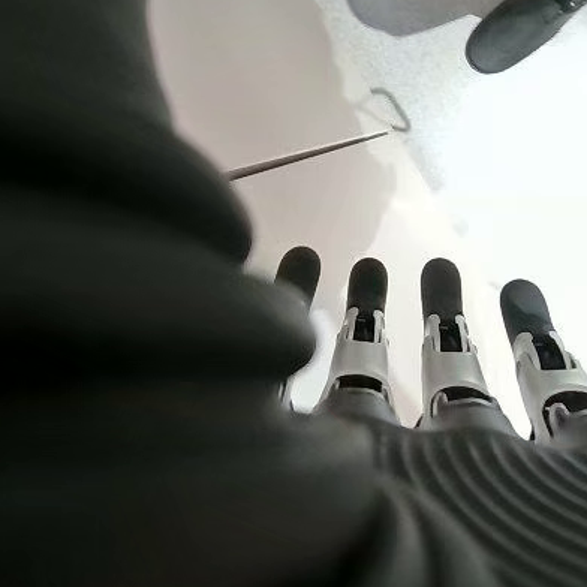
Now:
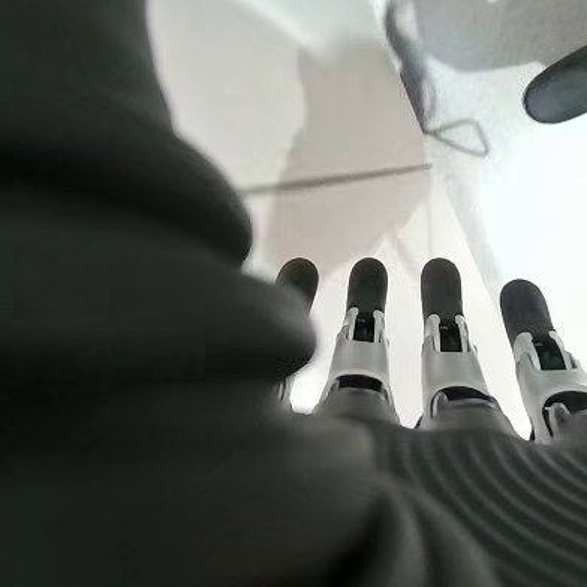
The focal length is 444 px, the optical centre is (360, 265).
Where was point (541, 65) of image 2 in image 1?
[477, 16]
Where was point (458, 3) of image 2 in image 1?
out of view
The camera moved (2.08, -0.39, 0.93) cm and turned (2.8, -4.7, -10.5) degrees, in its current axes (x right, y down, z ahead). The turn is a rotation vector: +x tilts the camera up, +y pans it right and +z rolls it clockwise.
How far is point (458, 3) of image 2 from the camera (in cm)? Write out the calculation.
Same point in image 1: out of view, so can't triangulate
Estimated depth: about 52.2 cm
